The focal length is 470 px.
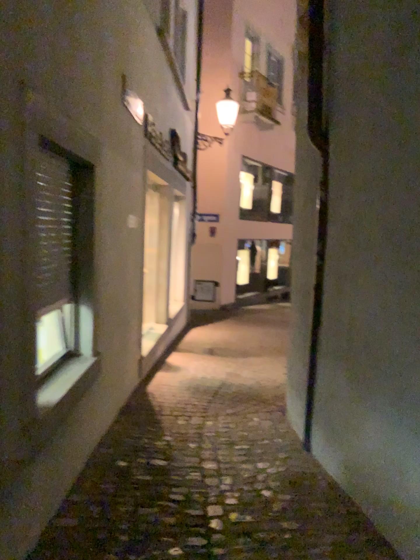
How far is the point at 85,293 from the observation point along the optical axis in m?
2.92

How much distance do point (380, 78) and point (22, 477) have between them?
2279 millimetres

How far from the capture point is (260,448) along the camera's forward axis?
10.4 feet

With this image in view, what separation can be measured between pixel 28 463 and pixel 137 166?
316 centimetres

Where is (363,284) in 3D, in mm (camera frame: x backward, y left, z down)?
(-2354, -776, 53)

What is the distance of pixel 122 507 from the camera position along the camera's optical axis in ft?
7.72

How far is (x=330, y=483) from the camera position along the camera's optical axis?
2.64 m

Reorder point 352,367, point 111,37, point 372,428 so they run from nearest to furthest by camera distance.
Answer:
point 372,428 → point 352,367 → point 111,37

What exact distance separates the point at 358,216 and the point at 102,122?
69.0 inches

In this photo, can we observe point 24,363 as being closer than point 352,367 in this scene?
Yes

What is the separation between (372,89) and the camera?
7.13 ft

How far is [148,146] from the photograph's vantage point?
16.2ft

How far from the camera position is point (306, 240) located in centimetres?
318

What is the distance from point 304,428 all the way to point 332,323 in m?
0.86

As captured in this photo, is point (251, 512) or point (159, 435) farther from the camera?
point (159, 435)

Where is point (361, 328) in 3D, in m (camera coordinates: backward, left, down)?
(-2.38, -0.77, 0.28)

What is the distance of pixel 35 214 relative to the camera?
7.18 ft

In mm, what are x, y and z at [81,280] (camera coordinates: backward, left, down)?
(-2861, 785, 38)

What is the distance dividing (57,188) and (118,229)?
1256mm

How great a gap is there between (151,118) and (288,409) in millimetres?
3278

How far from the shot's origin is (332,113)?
2693 mm

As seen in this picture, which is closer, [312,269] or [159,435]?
[312,269]

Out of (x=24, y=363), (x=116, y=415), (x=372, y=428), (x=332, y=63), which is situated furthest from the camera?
(x=116, y=415)
